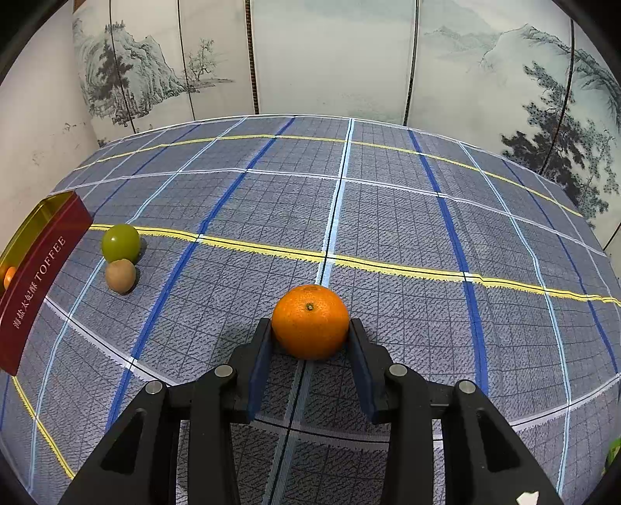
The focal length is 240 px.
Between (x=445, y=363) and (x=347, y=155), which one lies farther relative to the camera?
(x=347, y=155)

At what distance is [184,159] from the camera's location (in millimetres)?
286

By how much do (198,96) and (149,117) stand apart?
1.350ft

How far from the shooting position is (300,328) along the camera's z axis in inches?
4.13

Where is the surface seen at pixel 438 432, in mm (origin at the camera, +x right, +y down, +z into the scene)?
(68, 87, 87)

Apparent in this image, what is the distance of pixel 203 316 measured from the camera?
0.134 metres

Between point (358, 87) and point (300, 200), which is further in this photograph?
point (358, 87)

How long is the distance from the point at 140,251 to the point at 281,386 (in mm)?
163

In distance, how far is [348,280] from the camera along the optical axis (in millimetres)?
149

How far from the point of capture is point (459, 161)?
28.1 centimetres

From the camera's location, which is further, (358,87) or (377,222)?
(358,87)

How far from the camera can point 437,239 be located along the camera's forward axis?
172 mm

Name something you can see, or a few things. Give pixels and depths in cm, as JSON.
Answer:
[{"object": "painted landscape folding screen", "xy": [330, 58], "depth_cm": 50.9}, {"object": "plaid-clothed table", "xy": [388, 218], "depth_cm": 18.8}]

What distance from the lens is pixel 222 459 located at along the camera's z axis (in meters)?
0.041

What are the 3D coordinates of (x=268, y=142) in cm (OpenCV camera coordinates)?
(-5.5, -16.8, 29.9)

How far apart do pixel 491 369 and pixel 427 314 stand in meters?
0.058

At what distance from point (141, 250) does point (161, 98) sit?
1.233 metres

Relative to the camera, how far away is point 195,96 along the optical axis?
0.809m
